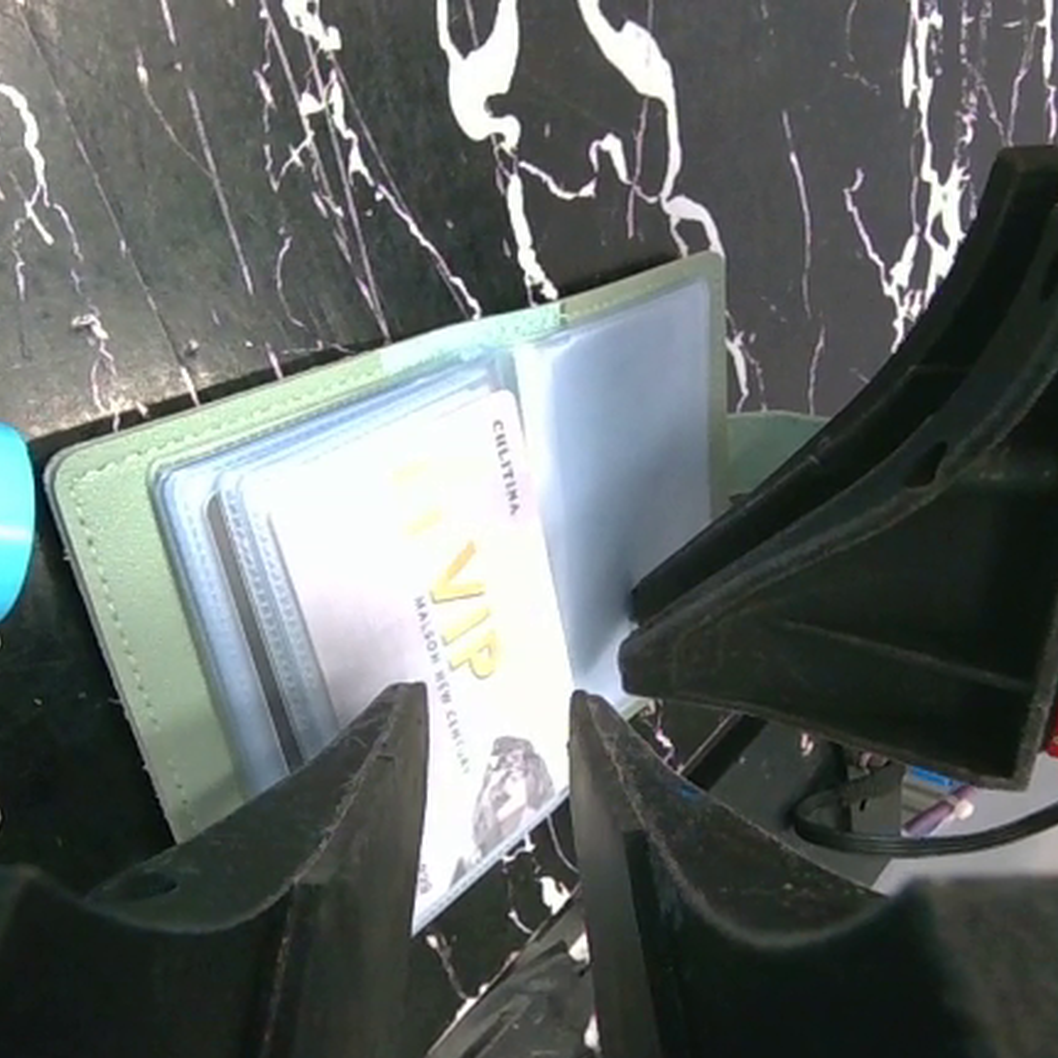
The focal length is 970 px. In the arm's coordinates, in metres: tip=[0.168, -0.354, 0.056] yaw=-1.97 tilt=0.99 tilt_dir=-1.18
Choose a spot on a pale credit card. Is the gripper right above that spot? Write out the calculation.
Pale credit card: at (403, 590)
Spot straight below the gripper: (389, 678)
Error right in the picture ≈ 0.004 m
Error up in the picture ≈ 0.015 m
Picture right, in the arm's axes = (cos(yaw), sin(yaw)) = (cos(-1.97), sin(-1.97)) = (-0.389, -0.921)
Picture up, in the arm's axes = (-sin(yaw), cos(yaw)) = (0.921, -0.389)
Move = error right · picture right + error up · picture up = 0.004 · (-0.389, -0.921) + 0.015 · (0.921, -0.389) = (0.012, -0.010) m
Goal = tip + move = (0.168, -0.354) + (0.012, -0.010) = (0.180, -0.364) m
Distance to move = √(0.012² + (-0.010)²) = 0.016 m
Lined up (within 0.02 m)? 0.016 < 0.02, so yes
